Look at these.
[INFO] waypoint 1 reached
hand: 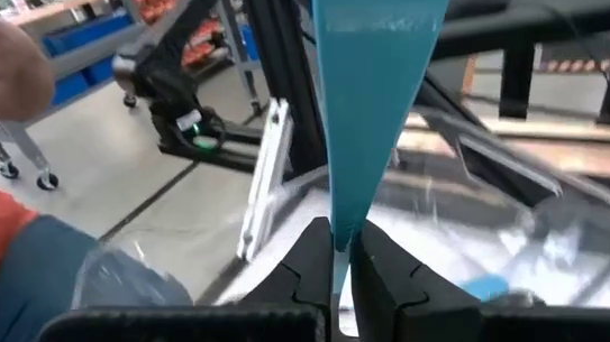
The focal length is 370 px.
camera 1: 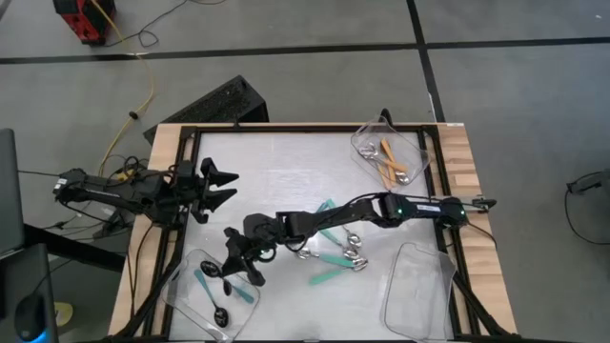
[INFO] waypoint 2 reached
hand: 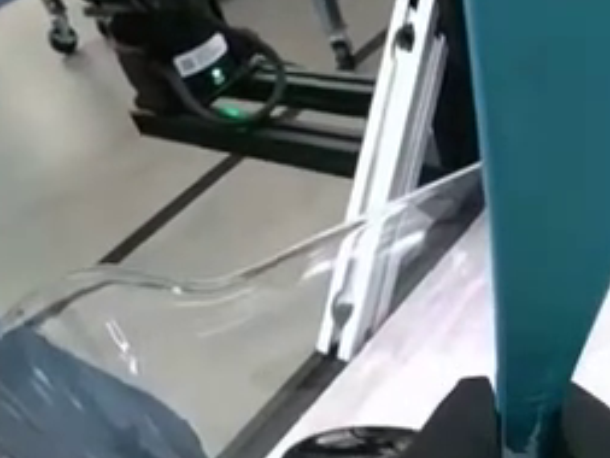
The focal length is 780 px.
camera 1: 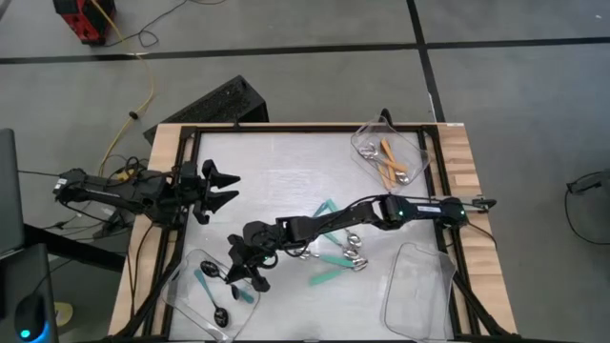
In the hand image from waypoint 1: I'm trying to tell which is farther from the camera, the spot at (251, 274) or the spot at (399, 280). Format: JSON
{"result": "spot at (251, 274)"}
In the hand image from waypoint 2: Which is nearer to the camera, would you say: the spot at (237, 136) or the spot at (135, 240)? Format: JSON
{"result": "spot at (237, 136)"}
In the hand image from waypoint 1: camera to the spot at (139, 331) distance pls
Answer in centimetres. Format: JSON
{"result_cm": 3.4}
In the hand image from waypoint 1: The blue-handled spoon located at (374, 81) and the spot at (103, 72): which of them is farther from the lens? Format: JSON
{"result": "spot at (103, 72)"}
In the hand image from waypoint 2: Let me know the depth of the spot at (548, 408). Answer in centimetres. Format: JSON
{"result_cm": 8.7}
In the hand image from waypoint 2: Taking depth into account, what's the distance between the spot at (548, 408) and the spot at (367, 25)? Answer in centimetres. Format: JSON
{"result_cm": 259.5}
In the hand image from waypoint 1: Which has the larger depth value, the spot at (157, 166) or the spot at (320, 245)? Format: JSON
{"result": "spot at (157, 166)"}
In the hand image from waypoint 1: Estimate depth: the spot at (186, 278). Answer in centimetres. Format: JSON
{"result_cm": 33.2}
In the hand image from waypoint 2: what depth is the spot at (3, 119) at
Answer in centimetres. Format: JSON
{"result_cm": 295.2}
